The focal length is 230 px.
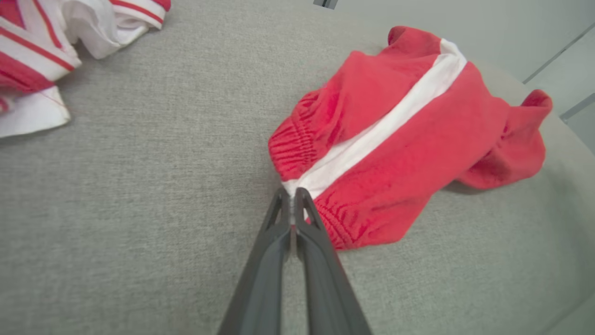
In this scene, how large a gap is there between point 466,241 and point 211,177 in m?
0.206

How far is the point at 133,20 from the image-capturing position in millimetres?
164

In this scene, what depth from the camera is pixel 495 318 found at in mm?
160

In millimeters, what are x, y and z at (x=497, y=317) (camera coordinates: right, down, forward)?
(148, 103, 161)

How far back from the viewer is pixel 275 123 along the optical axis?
0.558ft

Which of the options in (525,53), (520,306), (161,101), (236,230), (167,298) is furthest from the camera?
(525,53)

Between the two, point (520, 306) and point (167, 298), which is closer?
point (167, 298)

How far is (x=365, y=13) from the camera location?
2.143 ft

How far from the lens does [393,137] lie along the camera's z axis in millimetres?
156

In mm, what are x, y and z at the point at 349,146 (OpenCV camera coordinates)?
(32, -20, 143)

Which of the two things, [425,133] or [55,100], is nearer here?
[55,100]

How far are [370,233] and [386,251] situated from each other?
0.95 inches

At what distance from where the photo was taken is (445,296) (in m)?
0.157

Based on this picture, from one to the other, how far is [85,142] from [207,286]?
4.00 inches

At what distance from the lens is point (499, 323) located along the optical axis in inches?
6.23

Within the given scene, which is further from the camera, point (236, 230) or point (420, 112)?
point (420, 112)

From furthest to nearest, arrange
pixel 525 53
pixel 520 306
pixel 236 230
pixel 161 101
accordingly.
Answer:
1. pixel 525 53
2. pixel 520 306
3. pixel 161 101
4. pixel 236 230

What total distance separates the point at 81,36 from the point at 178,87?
6.0cm

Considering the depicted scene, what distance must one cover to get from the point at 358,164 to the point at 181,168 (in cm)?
10.6

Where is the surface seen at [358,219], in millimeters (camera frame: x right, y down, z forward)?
(37, 25, 138)

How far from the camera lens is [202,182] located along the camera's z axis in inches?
5.12

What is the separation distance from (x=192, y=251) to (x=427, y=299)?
0.152 m

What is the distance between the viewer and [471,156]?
17.9cm
